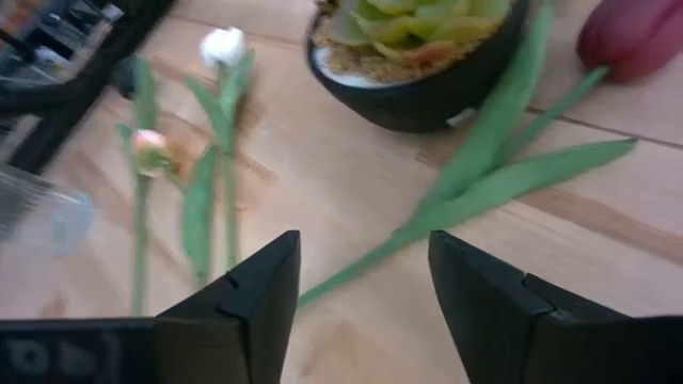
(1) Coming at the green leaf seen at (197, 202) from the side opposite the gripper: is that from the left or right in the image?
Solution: left
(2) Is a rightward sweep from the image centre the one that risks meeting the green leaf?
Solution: no
